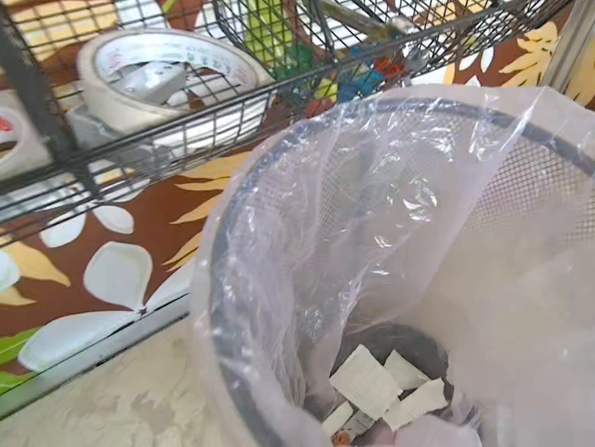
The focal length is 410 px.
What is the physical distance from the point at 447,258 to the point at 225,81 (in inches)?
7.57

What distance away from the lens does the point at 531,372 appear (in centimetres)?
20.1

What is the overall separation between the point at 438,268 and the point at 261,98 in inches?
7.37

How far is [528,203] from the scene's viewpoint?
24.8cm

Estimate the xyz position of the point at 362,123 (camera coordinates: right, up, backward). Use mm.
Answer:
(42, 57, -257)

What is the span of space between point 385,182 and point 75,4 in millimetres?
220

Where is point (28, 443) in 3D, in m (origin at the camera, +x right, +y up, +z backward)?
(-0.248, -0.194, -0.410)

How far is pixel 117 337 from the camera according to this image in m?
0.487

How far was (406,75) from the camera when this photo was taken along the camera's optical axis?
10.70 inches

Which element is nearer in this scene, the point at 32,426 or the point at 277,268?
the point at 277,268

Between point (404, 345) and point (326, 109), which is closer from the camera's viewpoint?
point (326, 109)

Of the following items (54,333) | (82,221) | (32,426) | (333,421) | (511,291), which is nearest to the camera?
(511,291)

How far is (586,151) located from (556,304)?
3.29 inches

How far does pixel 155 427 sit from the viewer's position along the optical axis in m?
0.410

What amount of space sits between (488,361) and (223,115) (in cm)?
20.0

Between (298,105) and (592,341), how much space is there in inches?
7.41

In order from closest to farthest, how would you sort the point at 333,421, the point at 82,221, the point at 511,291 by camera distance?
the point at 511,291 → the point at 333,421 → the point at 82,221

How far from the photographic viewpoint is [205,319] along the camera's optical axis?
0.171 meters

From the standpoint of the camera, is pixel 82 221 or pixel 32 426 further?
pixel 32 426

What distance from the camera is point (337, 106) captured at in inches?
9.89

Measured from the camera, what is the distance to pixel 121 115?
207mm

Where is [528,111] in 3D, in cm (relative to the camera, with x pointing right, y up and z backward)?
(14.2, 6.4, -24.1)

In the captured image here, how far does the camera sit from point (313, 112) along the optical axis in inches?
9.86
